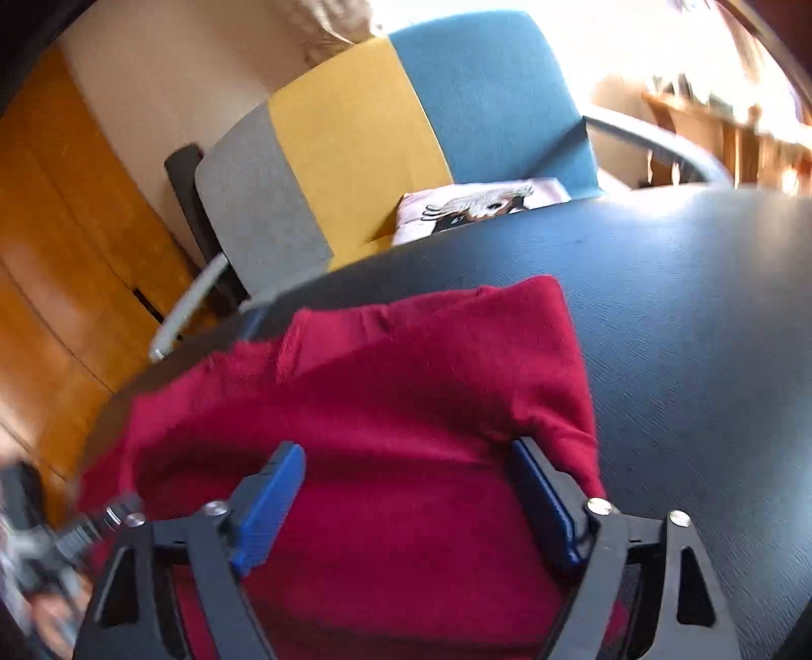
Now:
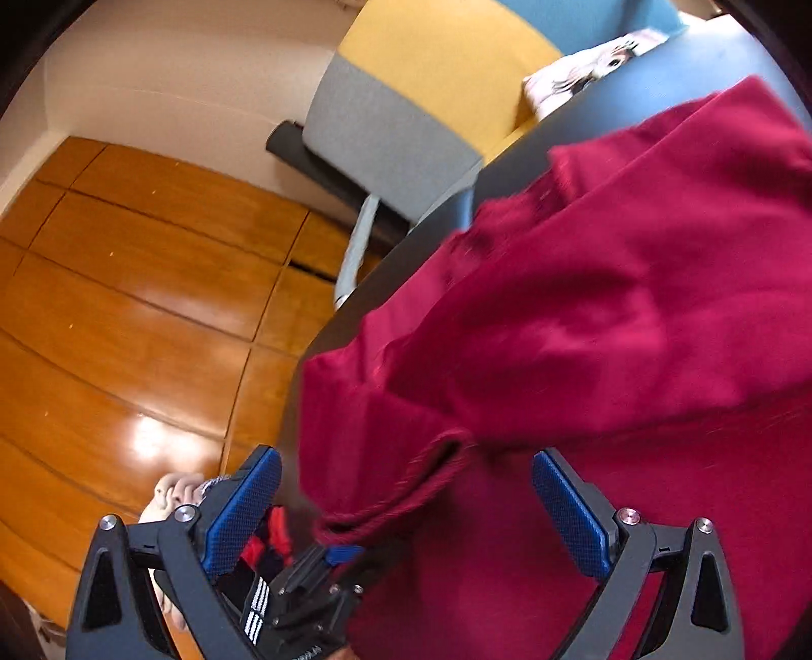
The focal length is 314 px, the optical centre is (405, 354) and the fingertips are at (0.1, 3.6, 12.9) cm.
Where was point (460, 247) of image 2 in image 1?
[212, 373]
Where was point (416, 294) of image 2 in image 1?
[171, 402]
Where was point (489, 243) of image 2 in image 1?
[225, 384]
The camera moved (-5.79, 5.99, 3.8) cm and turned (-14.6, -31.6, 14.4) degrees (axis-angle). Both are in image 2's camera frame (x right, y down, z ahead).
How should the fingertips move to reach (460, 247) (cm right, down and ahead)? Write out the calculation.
Match in image 1: (212, 373)
Lens distortion: too large to triangulate
Estimated depth ~ 24.4 cm
Right of the camera ~ 4.5 cm
Down from the camera ~ -8.7 cm
Offset = (right, down, depth) - fingertips = (4.5, -8.7, 24.4) - (0.1, 3.6, 12.9) = (4.4, -12.3, 11.5) cm
Would the fingertips close on that exact spot? no
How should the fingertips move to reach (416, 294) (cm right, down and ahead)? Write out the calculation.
Match in image 1: (171, 402)
Lens distortion: too large to triangulate
Estimated depth ~ 28.3 cm
Right of the camera = (x - centre x) * depth / focal length = (416 - 405) * 28.3 / 314 = 1.0 cm
Down from the camera = (y - centre y) * depth / focal length = (294 - 354) * 28.3 / 314 = -5.4 cm
Offset = (right, down, depth) - fingertips = (1.0, -5.4, 28.3) - (0.1, 3.6, 12.9) = (0.9, -9.0, 15.4) cm
Would the fingertips close on that exact spot? no
